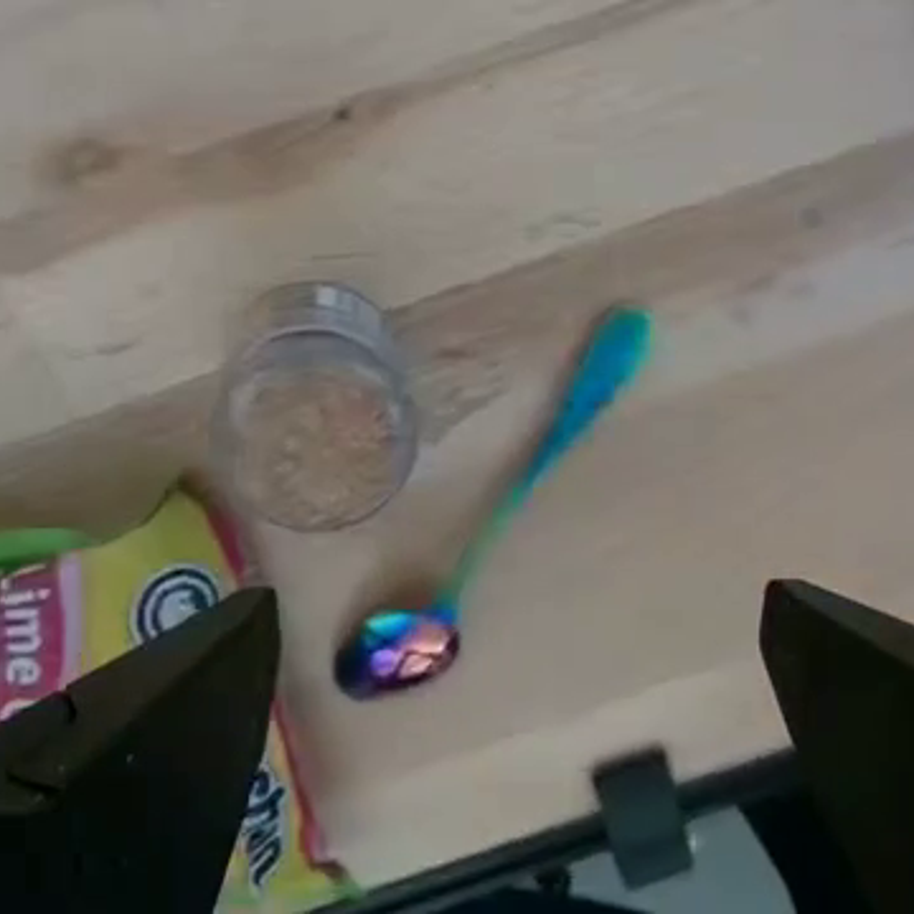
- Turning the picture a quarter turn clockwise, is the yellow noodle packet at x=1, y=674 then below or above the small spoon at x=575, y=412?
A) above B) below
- A) above
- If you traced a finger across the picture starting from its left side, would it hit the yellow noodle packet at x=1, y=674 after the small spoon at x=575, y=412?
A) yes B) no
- B) no
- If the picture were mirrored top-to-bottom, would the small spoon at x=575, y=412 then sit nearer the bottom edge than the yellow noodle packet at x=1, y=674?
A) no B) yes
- B) yes
